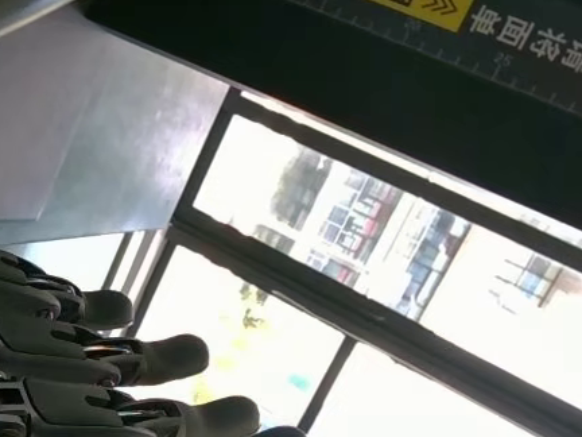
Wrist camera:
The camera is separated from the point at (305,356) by 111 inches.
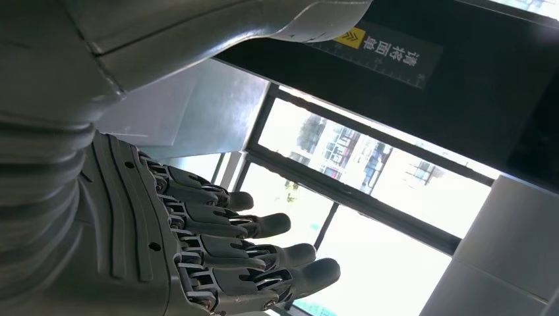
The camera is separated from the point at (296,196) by 114 inches.
